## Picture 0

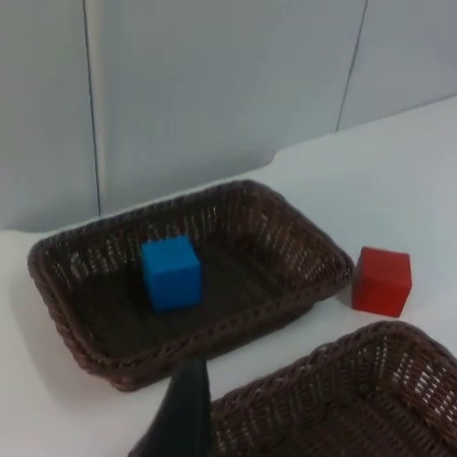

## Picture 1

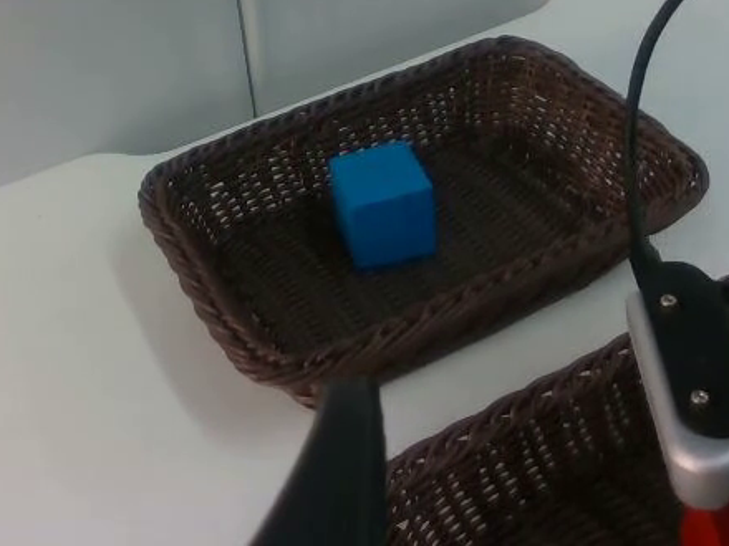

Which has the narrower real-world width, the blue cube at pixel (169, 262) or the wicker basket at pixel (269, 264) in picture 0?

blue cube

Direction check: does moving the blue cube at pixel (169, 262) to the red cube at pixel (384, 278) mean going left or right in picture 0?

right

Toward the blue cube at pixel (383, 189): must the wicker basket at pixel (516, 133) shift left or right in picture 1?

left

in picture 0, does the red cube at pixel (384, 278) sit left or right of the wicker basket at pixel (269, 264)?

right

